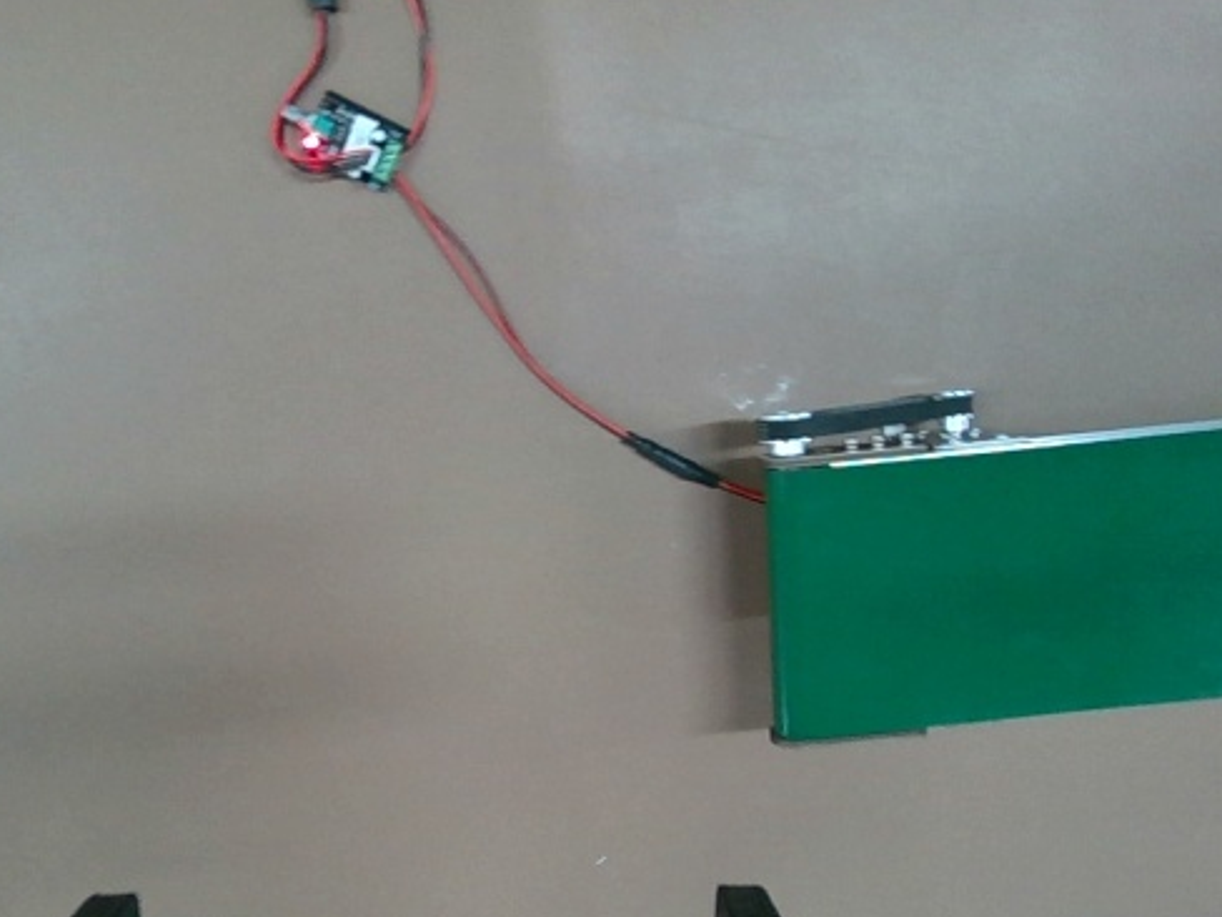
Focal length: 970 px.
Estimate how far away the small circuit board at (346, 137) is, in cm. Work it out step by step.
Actual size: about 5.2 cm
Edge pixels: (309, 119), (399, 163)
Apparent size = sqrt((399 - 309)^2 + (163 - 119)^2) = 100 px
Depth = focal length * actual size / apparent size = 970 * 5.2 / 100 = 50.4 cm
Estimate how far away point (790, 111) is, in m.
0.517
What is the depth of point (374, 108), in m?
0.514
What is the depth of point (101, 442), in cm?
55.1
